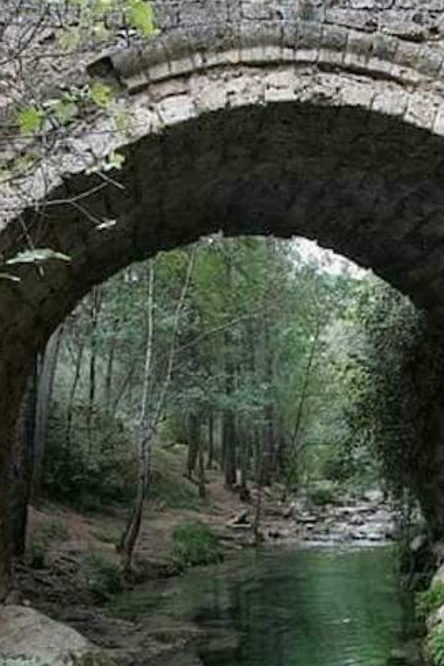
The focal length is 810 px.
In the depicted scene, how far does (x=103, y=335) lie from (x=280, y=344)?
763 centimetres

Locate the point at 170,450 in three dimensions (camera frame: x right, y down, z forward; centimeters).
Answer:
(-140, 319, 2199)

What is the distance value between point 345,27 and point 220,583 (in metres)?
7.67

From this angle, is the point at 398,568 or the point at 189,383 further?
the point at 189,383

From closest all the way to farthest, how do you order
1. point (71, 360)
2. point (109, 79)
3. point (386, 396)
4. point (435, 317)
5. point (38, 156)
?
point (38, 156) < point (109, 79) < point (435, 317) < point (386, 396) < point (71, 360)

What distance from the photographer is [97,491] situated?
14.9 meters

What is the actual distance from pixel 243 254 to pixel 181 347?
4015 millimetres

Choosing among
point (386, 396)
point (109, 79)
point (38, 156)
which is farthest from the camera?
point (386, 396)

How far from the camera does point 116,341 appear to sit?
46.0 feet

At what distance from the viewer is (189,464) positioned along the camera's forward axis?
801 inches

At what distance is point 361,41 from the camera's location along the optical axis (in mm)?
5714

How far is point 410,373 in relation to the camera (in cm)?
960

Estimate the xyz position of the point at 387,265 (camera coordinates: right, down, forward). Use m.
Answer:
(1.64, -0.66, 8.08)

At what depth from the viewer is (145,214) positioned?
22.4ft

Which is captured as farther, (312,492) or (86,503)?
(312,492)

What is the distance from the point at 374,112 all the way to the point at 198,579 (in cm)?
770

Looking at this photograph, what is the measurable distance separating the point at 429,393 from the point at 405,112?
4346 mm

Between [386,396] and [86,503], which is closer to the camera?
[386,396]

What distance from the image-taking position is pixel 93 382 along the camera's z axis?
50.0 ft

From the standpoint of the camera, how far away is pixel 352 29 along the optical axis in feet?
18.8

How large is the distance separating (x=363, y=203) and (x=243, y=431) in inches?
576

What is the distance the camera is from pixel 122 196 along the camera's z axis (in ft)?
20.5

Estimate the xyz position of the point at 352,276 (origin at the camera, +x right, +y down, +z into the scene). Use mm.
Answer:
(3111, -1326, 19491)
